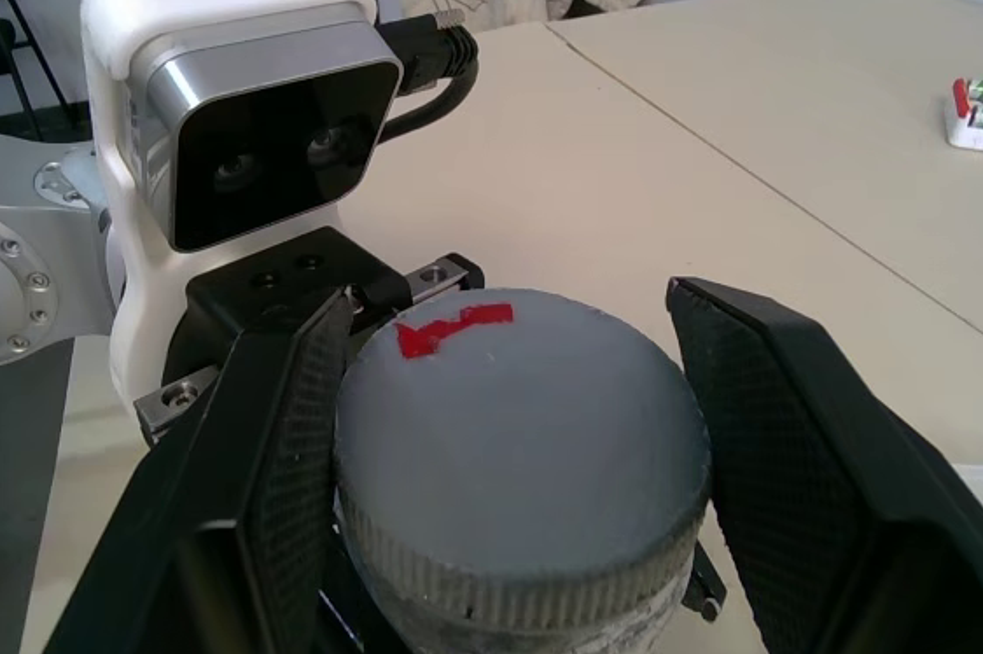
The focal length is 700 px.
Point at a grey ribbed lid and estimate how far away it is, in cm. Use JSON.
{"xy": [513, 413], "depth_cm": 8.5}
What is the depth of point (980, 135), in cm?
42.8
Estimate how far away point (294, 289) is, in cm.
14.6
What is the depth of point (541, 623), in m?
0.071
